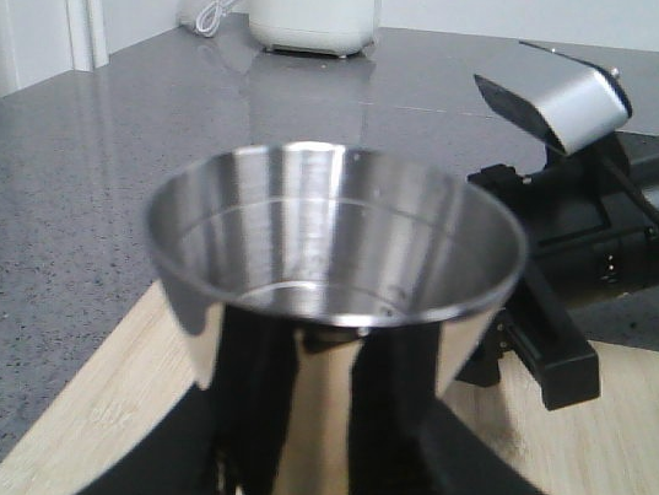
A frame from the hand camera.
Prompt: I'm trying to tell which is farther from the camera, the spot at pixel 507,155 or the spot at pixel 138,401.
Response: The spot at pixel 507,155

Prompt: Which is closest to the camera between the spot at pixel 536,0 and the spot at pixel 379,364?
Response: The spot at pixel 379,364

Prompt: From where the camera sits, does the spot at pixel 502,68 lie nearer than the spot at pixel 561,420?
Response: Yes

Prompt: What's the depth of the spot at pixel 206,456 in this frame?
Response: 0.075 metres

